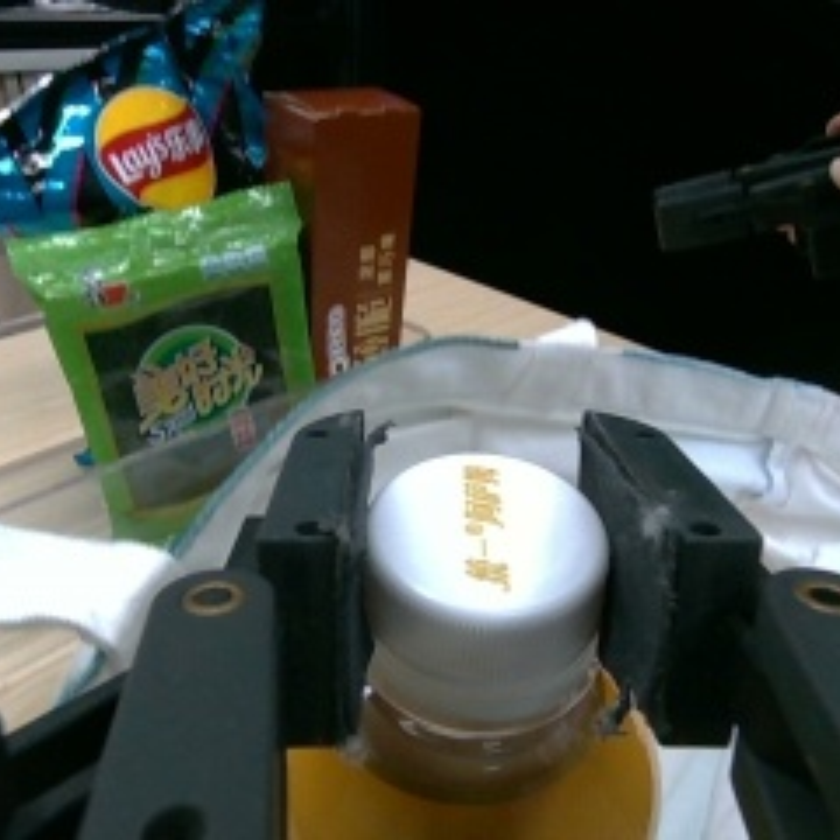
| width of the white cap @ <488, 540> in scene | 1.0 in |
